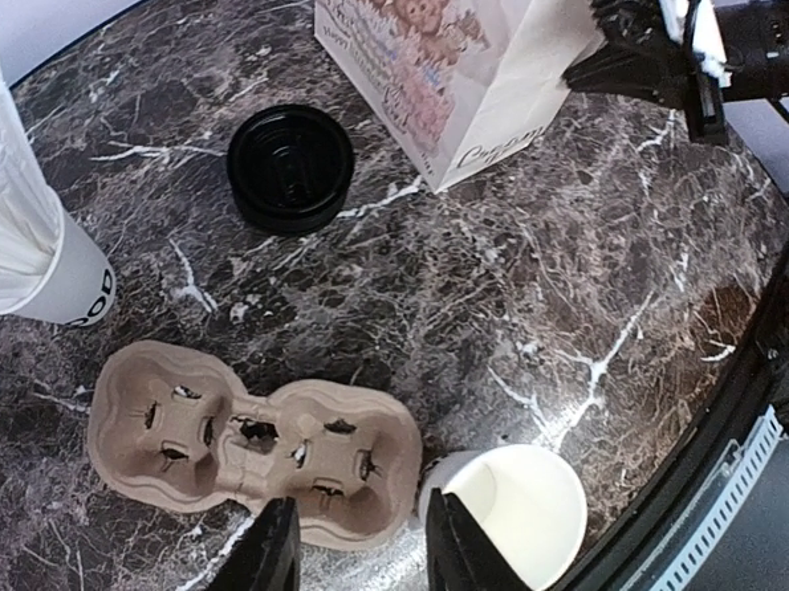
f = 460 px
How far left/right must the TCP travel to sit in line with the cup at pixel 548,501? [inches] 4.1 inches right
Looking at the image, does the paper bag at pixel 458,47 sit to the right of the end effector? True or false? true
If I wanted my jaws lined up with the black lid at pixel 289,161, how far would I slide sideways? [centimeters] 5.0 centimeters left
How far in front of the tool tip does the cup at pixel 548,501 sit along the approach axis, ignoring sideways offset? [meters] ~0.081 meters
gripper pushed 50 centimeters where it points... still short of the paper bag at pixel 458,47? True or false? false
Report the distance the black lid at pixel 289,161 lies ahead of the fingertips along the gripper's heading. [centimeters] ~26.3 centimeters
